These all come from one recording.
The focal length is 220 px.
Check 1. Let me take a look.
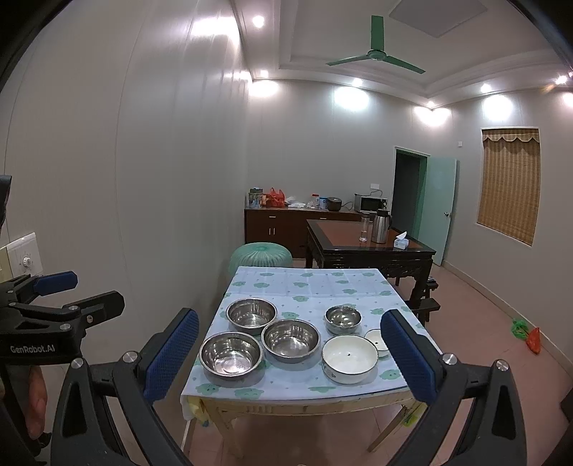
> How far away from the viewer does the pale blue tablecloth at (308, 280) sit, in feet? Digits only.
3.5
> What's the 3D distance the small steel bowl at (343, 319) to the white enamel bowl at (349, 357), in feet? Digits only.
0.5
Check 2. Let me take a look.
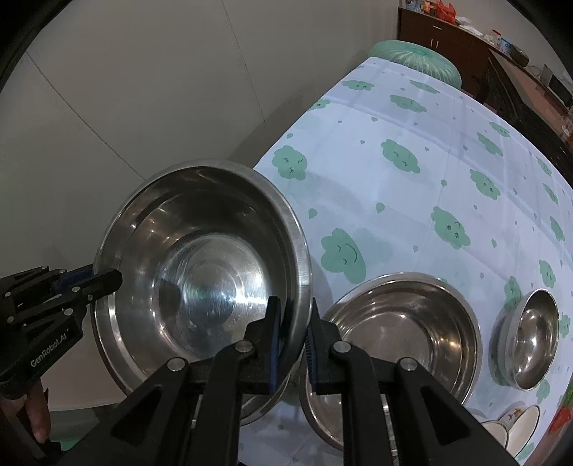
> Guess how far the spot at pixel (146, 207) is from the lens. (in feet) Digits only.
0.5
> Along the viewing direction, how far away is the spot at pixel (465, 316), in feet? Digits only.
0.5
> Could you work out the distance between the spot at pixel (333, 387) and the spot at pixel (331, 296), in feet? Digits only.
0.6
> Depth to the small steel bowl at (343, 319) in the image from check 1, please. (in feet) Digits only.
2.4
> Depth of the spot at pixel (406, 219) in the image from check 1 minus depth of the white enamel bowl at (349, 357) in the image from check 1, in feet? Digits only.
11.7
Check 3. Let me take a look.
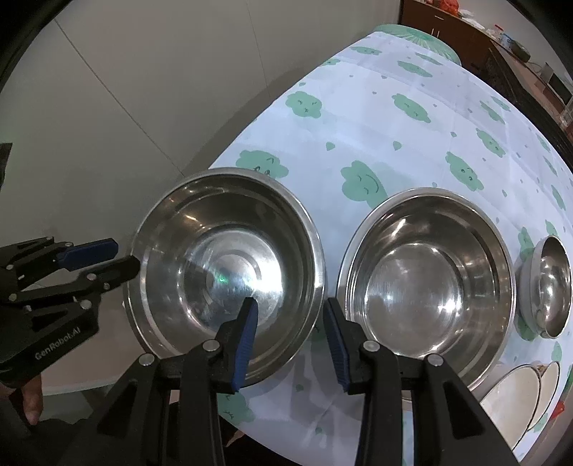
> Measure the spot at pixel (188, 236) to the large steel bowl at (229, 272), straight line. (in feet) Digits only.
0.2
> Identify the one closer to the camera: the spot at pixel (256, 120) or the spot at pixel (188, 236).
spot at pixel (188, 236)
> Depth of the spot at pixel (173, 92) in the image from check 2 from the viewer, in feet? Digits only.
1.1
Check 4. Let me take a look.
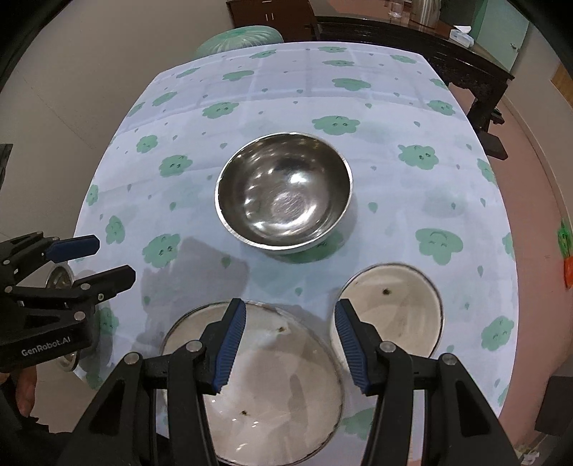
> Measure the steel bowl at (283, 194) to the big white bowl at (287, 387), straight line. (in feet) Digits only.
0.7
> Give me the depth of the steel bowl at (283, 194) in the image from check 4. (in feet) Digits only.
0.7
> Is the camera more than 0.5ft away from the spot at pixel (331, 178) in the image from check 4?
yes
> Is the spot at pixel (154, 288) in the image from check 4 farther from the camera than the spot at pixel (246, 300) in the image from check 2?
yes
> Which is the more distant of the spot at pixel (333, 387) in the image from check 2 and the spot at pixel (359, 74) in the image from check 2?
spot at pixel (359, 74) in the image from check 2
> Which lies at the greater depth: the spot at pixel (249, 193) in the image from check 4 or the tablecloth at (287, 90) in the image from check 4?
tablecloth at (287, 90) in the image from check 4
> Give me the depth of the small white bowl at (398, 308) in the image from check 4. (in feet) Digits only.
0.7
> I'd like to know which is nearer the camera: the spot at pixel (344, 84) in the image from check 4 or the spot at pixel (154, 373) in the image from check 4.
spot at pixel (154, 373) in the image from check 4
